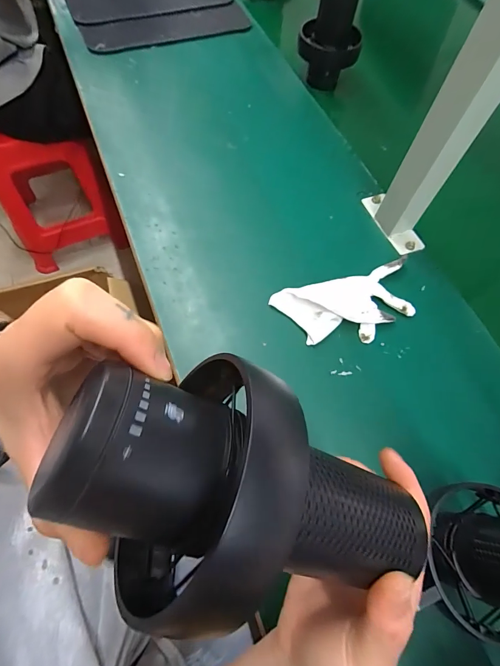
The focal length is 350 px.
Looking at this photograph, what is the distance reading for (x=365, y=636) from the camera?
162 millimetres

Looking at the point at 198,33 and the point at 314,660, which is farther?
the point at 198,33

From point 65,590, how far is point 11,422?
0.208m

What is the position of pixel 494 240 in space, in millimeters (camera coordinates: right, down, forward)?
(537, -203, 761)

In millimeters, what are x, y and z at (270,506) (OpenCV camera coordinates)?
(7, 58, 116)

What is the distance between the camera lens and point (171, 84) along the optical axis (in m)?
0.569

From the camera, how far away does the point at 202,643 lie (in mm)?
345

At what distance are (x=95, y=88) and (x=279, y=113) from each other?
0.303m

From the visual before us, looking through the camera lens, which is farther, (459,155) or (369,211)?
(369,211)

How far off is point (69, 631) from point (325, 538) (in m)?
0.252

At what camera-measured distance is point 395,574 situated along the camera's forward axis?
0.154m

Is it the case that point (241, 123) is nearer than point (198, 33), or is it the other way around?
point (241, 123)

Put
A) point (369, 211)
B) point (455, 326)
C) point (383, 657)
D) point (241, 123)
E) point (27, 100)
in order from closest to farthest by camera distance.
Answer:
point (383, 657)
point (455, 326)
point (369, 211)
point (241, 123)
point (27, 100)

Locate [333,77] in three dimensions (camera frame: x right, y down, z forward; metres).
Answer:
(0.137, -0.417, 0.566)

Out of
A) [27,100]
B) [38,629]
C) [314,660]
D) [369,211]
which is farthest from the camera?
[27,100]

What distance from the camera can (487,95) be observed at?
299 millimetres

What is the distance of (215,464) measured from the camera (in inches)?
4.85

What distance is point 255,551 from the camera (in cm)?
11.9

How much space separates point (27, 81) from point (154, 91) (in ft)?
1.556

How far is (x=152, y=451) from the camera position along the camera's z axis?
4.79 inches

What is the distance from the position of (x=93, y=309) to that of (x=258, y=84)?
60.9cm

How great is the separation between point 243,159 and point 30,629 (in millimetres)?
563

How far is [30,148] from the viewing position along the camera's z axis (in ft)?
2.977
